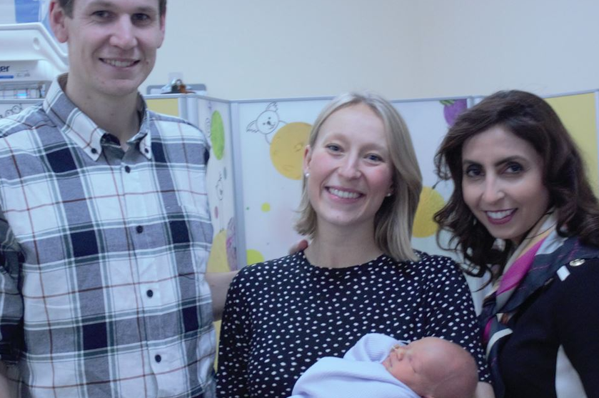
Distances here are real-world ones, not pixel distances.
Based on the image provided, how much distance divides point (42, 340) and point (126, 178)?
0.35 m

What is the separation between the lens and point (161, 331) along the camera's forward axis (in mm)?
1394

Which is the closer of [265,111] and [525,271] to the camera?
[525,271]

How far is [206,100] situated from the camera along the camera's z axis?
2231 mm

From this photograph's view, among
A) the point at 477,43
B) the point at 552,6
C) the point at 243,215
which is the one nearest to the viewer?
the point at 243,215

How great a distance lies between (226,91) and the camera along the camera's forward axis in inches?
158

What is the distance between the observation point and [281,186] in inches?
94.8

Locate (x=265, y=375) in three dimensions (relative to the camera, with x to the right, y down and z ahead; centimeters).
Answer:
(-7, 35, 142)

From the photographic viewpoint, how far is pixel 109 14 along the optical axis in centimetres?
138

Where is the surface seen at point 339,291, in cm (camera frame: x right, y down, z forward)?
(8, 19, 147)

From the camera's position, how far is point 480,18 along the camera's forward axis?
365 centimetres

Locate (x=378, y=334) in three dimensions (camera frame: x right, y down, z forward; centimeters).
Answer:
(16, 27, 139)

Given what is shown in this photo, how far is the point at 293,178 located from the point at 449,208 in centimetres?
83

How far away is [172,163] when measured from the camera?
4.99ft

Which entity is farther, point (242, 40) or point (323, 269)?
point (242, 40)

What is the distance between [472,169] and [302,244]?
1.38ft

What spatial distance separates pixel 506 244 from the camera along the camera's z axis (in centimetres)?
162

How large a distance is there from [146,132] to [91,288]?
343 mm

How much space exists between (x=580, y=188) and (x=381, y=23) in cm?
300

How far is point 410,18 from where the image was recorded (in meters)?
4.29

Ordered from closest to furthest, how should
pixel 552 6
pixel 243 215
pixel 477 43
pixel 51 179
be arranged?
pixel 51 179 < pixel 243 215 < pixel 552 6 < pixel 477 43

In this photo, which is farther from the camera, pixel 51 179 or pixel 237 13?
pixel 237 13

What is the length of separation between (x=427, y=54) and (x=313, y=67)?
0.70 metres
